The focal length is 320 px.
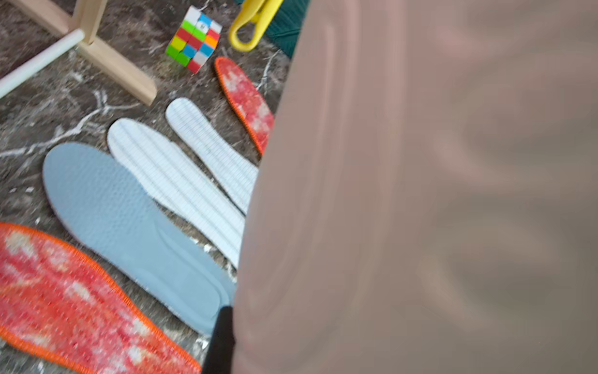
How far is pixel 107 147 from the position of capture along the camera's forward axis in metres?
0.329

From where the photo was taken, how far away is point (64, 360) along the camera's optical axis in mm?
242

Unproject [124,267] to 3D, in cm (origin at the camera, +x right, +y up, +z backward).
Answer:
(-16.2, -7.0, -29.1)

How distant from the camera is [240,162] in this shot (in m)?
0.450

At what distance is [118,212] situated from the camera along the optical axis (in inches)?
12.07

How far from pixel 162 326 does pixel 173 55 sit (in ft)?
1.099

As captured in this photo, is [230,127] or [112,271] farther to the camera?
[230,127]

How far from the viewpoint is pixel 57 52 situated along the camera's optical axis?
304 mm

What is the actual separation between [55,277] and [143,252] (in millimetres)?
76

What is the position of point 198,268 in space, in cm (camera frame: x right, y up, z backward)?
(-10.8, -7.9, -34.4)

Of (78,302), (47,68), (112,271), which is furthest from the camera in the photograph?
(47,68)

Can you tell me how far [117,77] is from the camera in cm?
35.9

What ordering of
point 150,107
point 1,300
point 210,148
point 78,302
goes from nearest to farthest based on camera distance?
point 1,300 < point 78,302 < point 150,107 < point 210,148

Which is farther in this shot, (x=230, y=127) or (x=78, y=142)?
(x=230, y=127)

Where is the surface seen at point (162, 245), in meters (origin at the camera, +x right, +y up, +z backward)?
(-0.141, -0.055, -0.326)

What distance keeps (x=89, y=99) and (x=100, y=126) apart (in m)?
0.036

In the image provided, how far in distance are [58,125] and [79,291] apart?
0.161 meters

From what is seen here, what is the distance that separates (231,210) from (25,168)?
223 mm

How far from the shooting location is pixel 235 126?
0.476m

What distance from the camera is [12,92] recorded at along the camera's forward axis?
279 mm

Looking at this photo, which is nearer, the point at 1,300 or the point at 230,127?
the point at 1,300

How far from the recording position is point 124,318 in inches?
10.94

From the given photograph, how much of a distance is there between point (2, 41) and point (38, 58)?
0.176 feet
